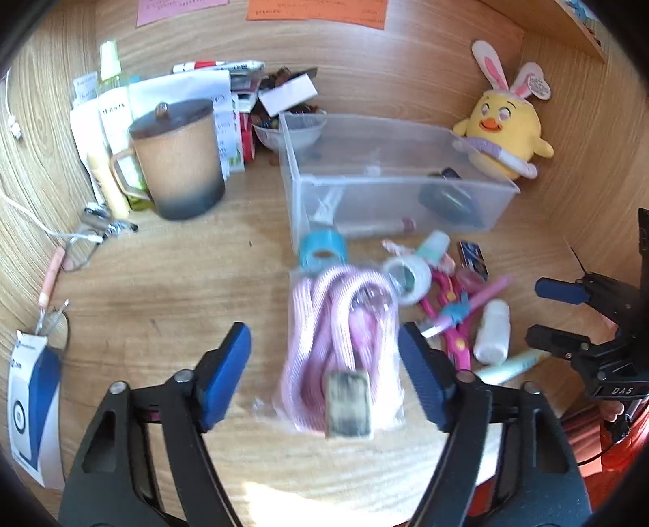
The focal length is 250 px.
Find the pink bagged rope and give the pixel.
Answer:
(339, 345)

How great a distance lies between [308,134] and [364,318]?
0.243m

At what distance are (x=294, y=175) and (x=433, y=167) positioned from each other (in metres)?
0.290

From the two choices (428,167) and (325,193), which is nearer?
(325,193)

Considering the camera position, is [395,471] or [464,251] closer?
[395,471]

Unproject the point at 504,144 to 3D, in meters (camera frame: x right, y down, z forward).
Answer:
(0.297, -0.195, 0.296)

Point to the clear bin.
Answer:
(396, 191)

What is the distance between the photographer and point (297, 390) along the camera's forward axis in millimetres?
129

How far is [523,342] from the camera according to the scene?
17.3 centimetres

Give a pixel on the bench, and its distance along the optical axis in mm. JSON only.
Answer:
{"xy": [170, 284], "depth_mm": 188}

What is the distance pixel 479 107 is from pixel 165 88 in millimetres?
493

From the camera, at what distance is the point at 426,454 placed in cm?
11.8

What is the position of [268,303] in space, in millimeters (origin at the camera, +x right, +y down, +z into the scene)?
(-43, 31, 188)

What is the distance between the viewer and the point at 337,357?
14.3 cm

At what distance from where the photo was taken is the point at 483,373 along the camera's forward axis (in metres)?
0.145

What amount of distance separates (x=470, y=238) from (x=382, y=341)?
0.636ft

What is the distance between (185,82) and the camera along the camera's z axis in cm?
17.6

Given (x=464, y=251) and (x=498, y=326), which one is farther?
(x=464, y=251)

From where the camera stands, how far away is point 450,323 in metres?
0.167

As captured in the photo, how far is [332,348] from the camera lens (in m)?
0.149
